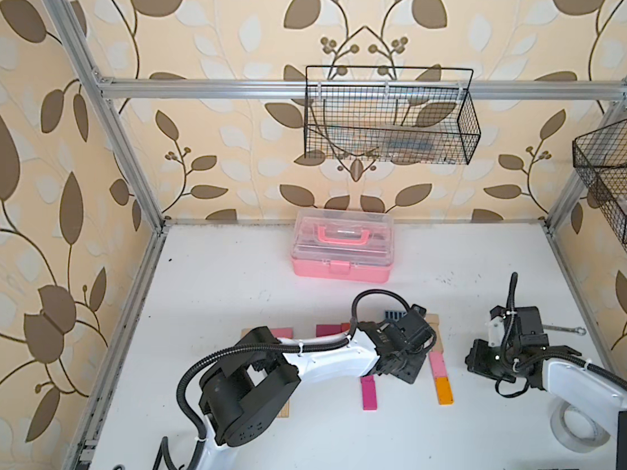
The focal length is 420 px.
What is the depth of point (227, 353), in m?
0.466
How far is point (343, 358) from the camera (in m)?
0.589
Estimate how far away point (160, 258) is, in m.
1.153
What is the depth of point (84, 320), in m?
0.932
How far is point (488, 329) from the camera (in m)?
0.856
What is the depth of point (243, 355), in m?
0.525
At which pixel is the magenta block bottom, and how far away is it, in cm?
(370, 398), 88.3 cm
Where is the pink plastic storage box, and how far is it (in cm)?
(344, 245), 101.4 cm
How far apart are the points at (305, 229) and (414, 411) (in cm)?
52.3
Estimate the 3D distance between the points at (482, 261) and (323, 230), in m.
0.455
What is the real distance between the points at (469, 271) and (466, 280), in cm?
3.1
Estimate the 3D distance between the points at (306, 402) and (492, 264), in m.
0.627
